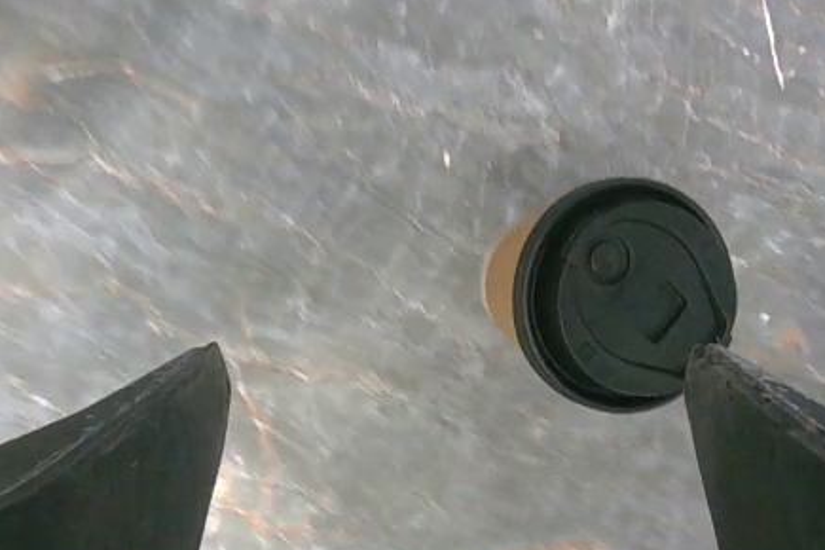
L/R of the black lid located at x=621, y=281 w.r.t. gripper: right
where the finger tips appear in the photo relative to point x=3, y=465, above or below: above
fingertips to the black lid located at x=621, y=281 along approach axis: 10.1 cm
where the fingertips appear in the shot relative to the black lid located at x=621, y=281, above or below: below
